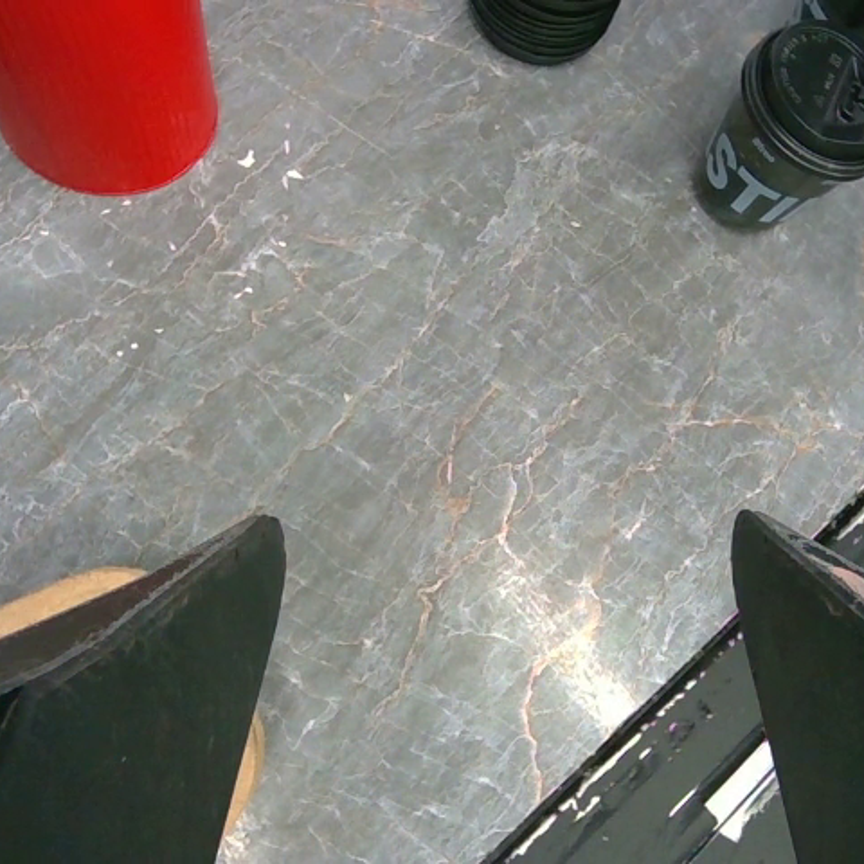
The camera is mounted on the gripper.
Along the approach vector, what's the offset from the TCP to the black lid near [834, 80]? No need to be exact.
about 12 inches
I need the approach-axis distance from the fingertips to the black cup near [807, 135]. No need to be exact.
about 11 inches
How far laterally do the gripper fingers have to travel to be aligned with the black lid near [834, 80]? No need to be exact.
right 7 inches
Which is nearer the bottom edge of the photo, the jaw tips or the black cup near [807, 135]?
the jaw tips
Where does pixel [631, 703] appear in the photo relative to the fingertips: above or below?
below
